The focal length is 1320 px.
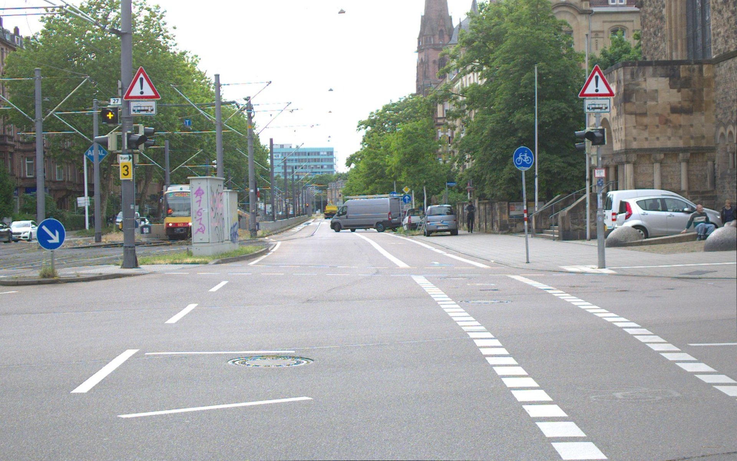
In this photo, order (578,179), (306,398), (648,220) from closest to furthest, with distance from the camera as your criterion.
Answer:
(306,398) < (648,220) < (578,179)

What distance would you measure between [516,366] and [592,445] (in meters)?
3.83

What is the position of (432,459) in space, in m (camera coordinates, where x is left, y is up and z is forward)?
(-0.39, -1.36, 7.68)

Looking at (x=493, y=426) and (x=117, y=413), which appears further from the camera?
(x=117, y=413)

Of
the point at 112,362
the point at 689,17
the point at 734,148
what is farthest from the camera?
the point at 689,17

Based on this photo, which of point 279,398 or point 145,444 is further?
point 279,398

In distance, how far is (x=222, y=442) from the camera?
8211 millimetres

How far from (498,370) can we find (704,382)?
1.78m

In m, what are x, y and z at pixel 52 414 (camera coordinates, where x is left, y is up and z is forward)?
(2.23, -1.33, 9.36)

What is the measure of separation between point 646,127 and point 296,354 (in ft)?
134

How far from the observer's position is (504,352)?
12.8m

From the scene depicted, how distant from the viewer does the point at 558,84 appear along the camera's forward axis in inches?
2635

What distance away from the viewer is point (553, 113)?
215 feet

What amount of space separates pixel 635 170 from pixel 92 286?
3229cm

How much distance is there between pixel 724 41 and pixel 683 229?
1124cm

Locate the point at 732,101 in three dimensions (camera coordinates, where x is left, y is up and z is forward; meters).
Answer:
(-14.17, 4.78, 50.90)

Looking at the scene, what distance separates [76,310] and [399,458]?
11476 mm

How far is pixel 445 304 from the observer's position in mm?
18882

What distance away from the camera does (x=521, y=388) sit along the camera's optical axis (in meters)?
10.5

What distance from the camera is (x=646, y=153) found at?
51.4 m

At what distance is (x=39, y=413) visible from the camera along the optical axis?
938 cm

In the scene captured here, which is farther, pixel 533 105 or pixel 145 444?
pixel 533 105

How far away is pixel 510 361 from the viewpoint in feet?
39.5
